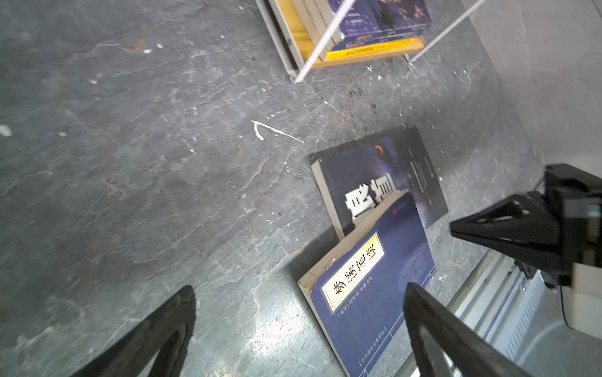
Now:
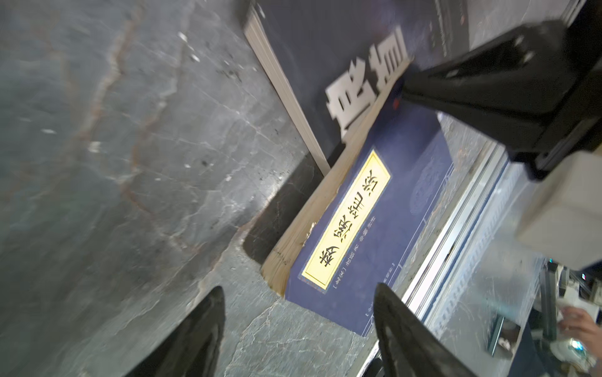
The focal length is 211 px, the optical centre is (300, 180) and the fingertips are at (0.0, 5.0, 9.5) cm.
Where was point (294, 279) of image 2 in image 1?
[317, 288]
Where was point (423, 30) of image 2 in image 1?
[404, 177]
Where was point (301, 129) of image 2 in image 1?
[329, 211]
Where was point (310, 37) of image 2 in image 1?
[339, 171]
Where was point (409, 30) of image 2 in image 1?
[395, 175]
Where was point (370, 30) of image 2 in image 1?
[371, 172]
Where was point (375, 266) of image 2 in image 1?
[369, 320]
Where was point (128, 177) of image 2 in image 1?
[250, 210]
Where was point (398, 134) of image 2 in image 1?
[394, 231]
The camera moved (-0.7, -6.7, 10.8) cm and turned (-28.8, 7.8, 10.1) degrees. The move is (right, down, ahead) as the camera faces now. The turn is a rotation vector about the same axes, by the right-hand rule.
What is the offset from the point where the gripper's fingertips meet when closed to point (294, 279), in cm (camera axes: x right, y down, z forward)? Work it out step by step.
Same point in image 1: (317, 288)
Lens distortion: small
Corrected for the turn = (317, 288) rotated by (28.8, -7.8, -10.1) degrees = (295, 172)
Disparity in y = 172 - 279 = -107 px
Pixels from centre = 172 - 180 = -8 px
Depth = (focal length × move down - pixels from centre × move ahead) / disparity = (211 × (-6.7) - (-8) × 10.8) / (-107) = (-1413.7 - (-86.4)) / (-107) = -1327.3 / (-107) = 12.4 cm
Right of the camera ≈ -0.3 cm
Down from the camera ≈ 5.4 cm
From the fingertips = (right, down, depth) - fingertips = (-0.3, 5.4, 12.4) - (0.0, 5.0, 9.5) = (-0.3, 0.4, 2.9) cm
Is that point where the fingertips would close? no
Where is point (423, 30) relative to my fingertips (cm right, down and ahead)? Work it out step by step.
Same point in image 1: (404, 177)
Lens distortion: small
Corrected for the turn = (404, 177) rotated by (28.8, -7.8, -10.1) degrees = (372, 45)
Disparity in x = 372 - 423 = -51 px
Pixels from centre = 372 - 300 = 72 px
Depth = (focal length × move right - pixels from centre × move ahead) / disparity = (211 × (-0.7) - 72 × 10.8) / (-51) = (-147.7 - 777.6) / (-51) = -925.3 / (-51) = 18.1 cm
Right of the camera ≈ 10.6 cm
Down from the camera ≈ -12.0 cm
From the fingertips = (right, down, depth) - fingertips = (10.6, -12.0, 18.1) - (0.0, 5.0, 9.5) = (10.6, -17.0, 8.6) cm
Is that point where the fingertips would close? no
